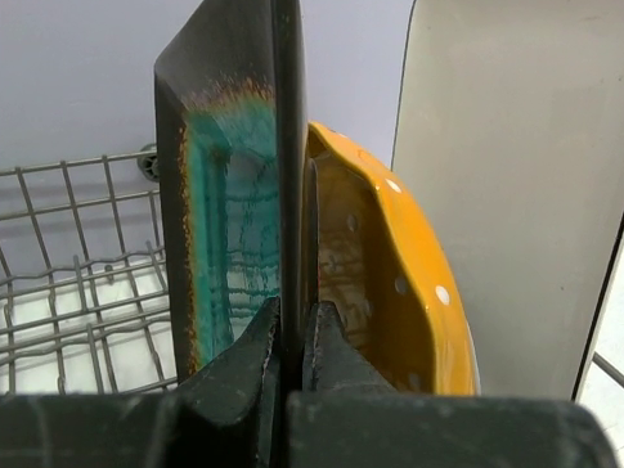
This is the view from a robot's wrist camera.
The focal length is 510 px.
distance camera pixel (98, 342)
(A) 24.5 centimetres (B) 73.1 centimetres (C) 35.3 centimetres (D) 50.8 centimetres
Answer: C
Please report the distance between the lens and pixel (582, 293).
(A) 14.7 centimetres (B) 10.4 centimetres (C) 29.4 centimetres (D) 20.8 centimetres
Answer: D
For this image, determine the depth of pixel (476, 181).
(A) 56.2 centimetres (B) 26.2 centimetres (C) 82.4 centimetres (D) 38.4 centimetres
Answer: B
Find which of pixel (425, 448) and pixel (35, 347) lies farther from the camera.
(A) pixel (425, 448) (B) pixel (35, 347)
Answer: B
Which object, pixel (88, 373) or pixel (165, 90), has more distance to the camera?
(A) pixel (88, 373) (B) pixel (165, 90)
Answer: A
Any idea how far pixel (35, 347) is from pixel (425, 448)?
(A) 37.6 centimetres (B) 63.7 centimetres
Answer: A
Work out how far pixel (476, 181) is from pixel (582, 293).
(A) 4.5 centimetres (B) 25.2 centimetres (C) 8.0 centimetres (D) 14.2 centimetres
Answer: C
